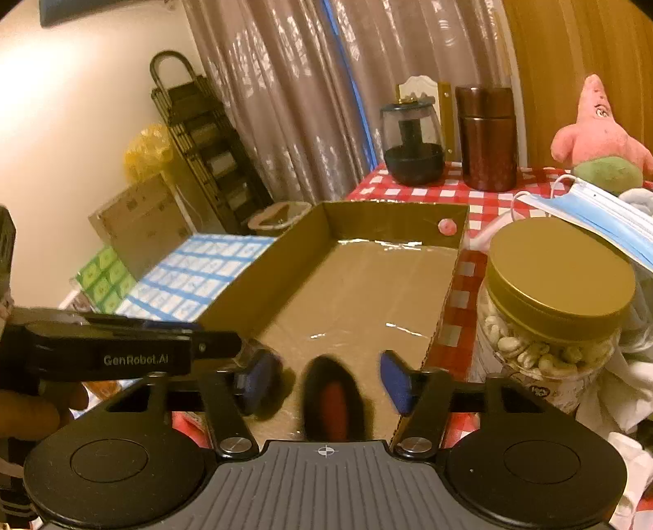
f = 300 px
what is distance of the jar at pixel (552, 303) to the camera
about 0.11m
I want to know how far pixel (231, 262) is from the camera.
about 1.14m
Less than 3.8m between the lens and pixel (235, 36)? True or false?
true
